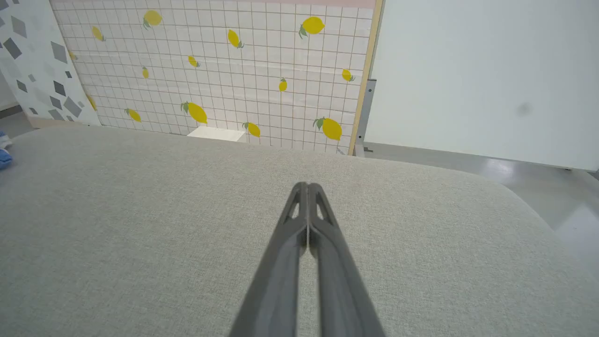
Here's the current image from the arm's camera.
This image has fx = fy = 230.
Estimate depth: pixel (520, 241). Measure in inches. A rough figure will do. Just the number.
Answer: 12
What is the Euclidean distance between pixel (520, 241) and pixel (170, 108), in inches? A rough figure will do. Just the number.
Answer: 46
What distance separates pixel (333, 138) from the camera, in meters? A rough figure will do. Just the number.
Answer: 0.94
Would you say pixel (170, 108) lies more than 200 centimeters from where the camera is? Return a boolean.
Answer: False
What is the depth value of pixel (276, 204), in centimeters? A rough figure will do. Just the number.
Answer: 31
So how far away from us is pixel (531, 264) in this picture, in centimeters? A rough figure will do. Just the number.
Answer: 26
